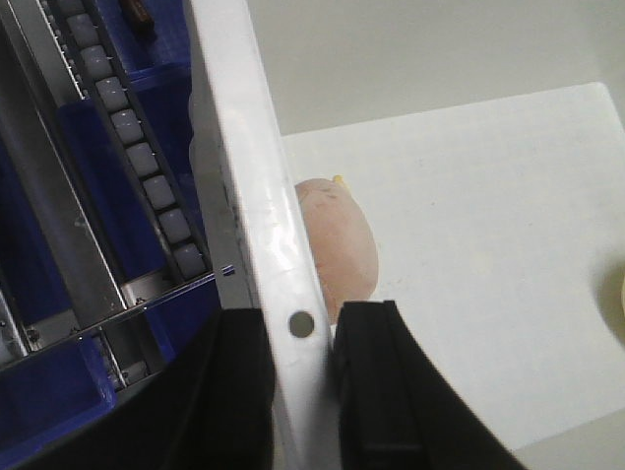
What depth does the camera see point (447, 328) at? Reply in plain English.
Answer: The z-distance from the camera to point (447, 328) is 0.380m.
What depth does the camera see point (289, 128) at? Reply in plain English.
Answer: The z-distance from the camera to point (289, 128) is 0.375m.
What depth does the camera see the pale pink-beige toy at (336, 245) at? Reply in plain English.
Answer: The z-distance from the camera to the pale pink-beige toy at (336, 245) is 0.301m.
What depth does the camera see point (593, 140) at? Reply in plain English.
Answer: The z-distance from the camera to point (593, 140) is 0.451m.
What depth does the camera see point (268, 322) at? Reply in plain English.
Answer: The z-distance from the camera to point (268, 322) is 0.106m.
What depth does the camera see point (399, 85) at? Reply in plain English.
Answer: The z-distance from the camera to point (399, 85) is 0.358m.
